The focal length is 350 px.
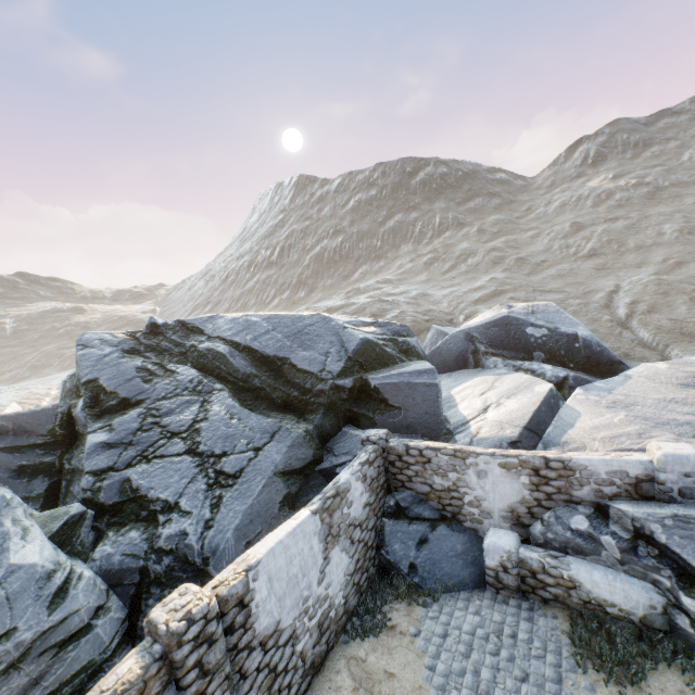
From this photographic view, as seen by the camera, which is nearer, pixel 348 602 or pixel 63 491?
pixel 348 602

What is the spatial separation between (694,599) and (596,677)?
213cm

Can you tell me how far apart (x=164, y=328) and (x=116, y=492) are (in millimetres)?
7463

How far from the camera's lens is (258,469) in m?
9.08

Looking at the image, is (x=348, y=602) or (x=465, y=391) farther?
(x=465, y=391)

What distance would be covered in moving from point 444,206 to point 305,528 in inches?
3308

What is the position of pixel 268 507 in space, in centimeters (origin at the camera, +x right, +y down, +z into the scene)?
(-199, 404, 877)

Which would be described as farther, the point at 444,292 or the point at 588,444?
the point at 444,292

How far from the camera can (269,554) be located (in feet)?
19.2

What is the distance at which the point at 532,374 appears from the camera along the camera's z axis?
14141 millimetres

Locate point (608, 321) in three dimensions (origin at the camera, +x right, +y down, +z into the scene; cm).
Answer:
(2190, -214, 2914)

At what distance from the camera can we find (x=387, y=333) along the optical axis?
15.9 metres

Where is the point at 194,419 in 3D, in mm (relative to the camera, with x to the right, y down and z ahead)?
(-4662, 2206, 10617)

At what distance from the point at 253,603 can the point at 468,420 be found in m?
8.51

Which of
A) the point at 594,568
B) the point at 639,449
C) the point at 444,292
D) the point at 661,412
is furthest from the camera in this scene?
the point at 444,292

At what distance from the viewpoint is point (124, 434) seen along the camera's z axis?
34.0ft

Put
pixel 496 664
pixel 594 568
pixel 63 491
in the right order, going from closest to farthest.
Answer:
pixel 496 664
pixel 594 568
pixel 63 491

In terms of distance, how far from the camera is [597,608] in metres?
6.96

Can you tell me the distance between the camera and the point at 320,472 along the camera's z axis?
35.0 ft

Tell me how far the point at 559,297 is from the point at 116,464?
40446 mm

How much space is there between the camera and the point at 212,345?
43.7ft

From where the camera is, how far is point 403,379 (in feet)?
38.5

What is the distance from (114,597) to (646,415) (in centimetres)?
1449
